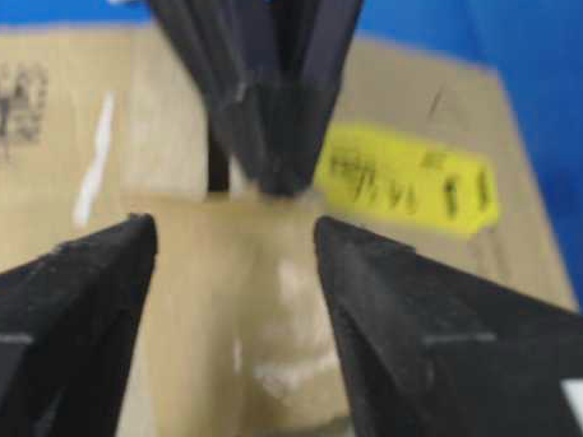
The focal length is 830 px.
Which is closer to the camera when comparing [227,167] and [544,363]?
[544,363]

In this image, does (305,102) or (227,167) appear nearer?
(305,102)

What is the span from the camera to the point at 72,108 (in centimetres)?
24.3

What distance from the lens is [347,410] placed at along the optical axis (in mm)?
198

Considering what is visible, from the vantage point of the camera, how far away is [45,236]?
0.713ft

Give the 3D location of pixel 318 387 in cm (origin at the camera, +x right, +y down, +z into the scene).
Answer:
(0.6, 4.1, 20.1)

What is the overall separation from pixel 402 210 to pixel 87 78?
0.339 ft

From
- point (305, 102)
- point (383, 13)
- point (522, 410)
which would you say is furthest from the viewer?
point (383, 13)

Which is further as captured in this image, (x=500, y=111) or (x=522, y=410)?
(x=500, y=111)

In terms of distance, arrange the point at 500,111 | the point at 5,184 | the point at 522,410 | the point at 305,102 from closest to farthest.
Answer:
1. the point at 522,410
2. the point at 305,102
3. the point at 5,184
4. the point at 500,111

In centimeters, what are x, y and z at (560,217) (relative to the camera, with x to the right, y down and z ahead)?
(12.6, -0.1, 39.7)

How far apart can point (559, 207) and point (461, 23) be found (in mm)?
131

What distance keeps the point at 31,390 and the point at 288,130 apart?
11.3cm

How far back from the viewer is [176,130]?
241mm

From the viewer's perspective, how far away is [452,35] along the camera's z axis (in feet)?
1.527

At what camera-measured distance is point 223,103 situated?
0.197 m

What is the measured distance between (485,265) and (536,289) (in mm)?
16

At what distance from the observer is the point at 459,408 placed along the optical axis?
3.41 inches

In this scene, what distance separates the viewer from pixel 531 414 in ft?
0.270

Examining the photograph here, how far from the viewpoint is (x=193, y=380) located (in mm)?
196

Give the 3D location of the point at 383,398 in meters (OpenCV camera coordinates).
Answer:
(0.014, 0.027, 0.128)

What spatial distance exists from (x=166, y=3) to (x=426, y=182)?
0.095 metres

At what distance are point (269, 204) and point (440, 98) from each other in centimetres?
8.2
